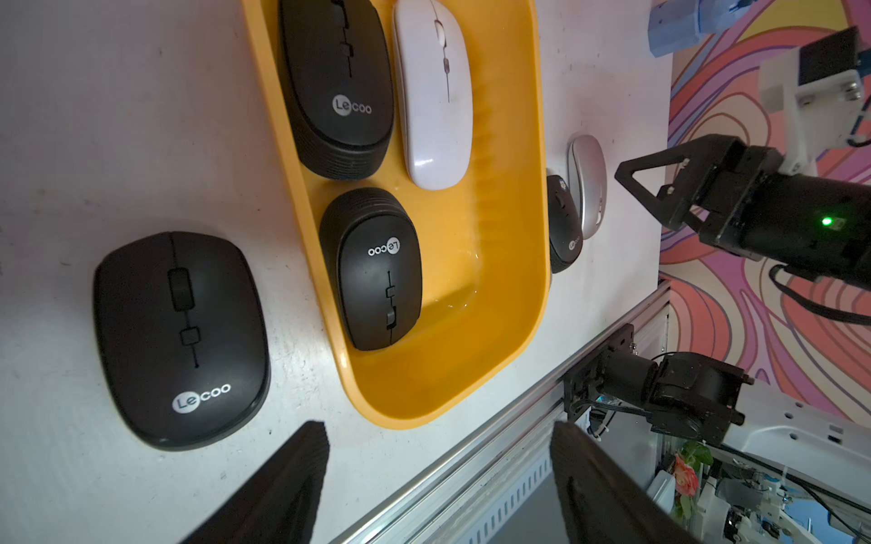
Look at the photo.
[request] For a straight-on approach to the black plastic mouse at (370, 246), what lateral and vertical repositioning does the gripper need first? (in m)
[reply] 0.037 m to the left, 0.021 m up.
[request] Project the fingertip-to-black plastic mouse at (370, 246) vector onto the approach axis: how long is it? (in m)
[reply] About 0.096 m.
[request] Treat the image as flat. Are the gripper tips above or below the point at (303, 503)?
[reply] Above.
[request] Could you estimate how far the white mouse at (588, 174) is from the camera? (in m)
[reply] About 0.335 m.
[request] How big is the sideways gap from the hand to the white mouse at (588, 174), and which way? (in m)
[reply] 0.168 m to the right.
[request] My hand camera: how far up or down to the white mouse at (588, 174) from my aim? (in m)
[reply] 0.022 m up.
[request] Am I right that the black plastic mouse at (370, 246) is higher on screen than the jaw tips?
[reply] Yes.
